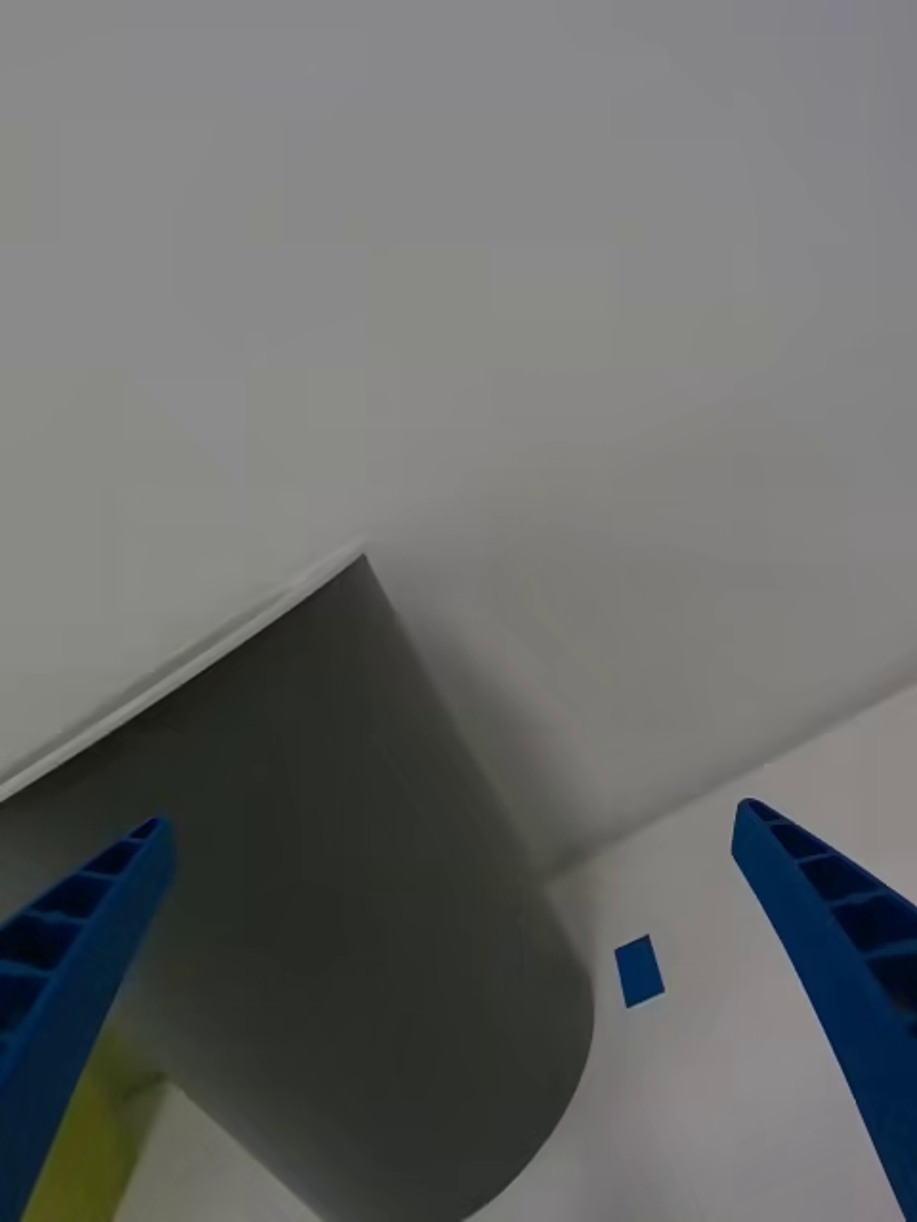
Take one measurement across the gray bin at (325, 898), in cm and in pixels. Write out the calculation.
Real size ≈ 15.8 cm
Edges: (157, 1063), (506, 826)
Size in the image = √((506 - 157)² + (1063 - 826)²) = 422 px
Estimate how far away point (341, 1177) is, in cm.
27.5
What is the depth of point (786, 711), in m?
0.431
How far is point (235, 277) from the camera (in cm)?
38.8
